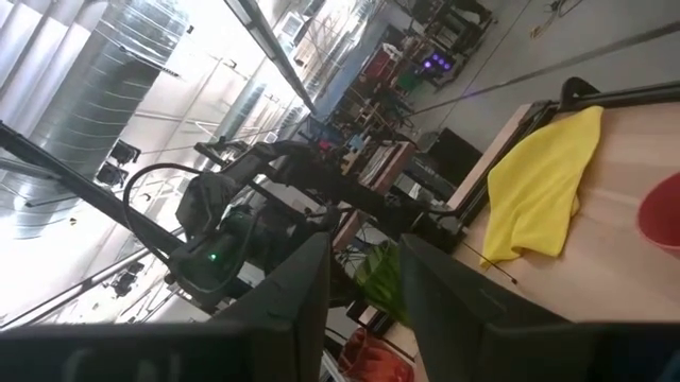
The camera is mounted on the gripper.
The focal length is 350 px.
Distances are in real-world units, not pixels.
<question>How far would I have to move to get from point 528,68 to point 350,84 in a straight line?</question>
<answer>Approximately 233.0 cm</answer>
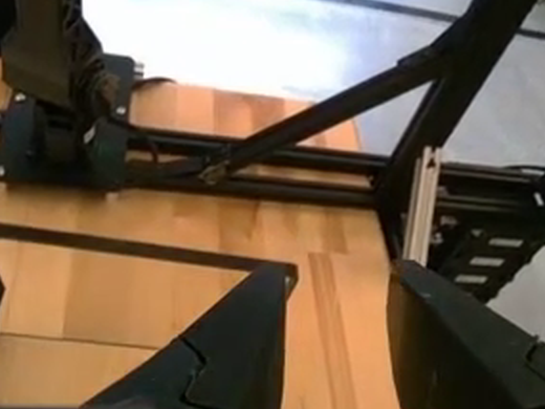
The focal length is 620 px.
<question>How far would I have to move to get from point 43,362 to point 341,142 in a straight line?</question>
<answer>Approximately 43.6 cm</answer>
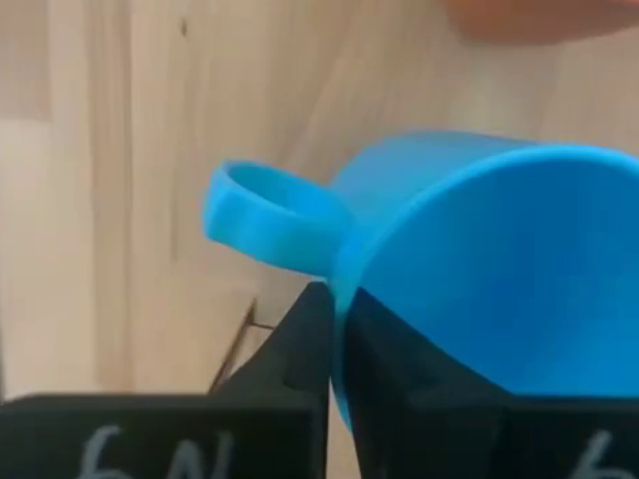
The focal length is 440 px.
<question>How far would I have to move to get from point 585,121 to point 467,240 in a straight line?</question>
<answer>Approximately 11.1 cm</answer>
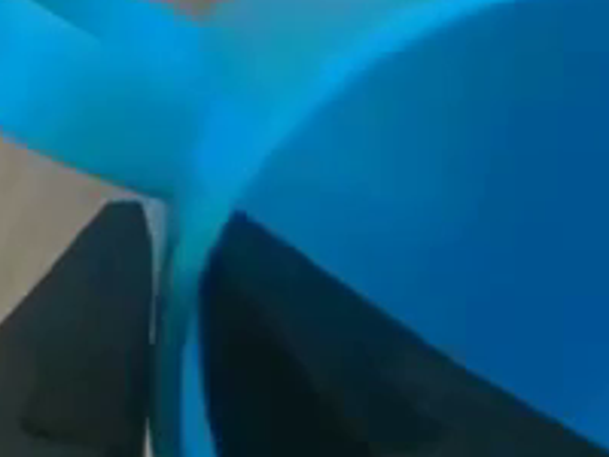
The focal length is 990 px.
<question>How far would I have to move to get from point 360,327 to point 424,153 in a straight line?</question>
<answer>Approximately 9.9 cm</answer>
